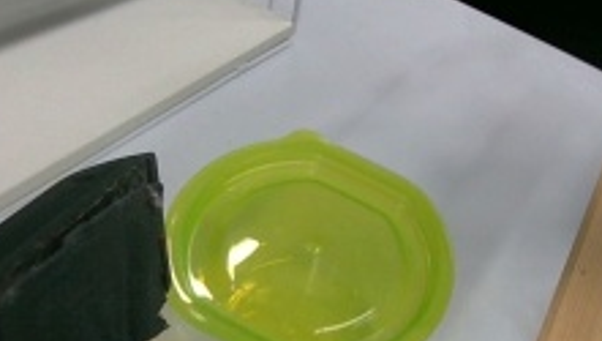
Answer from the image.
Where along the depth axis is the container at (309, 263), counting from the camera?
22.3 cm
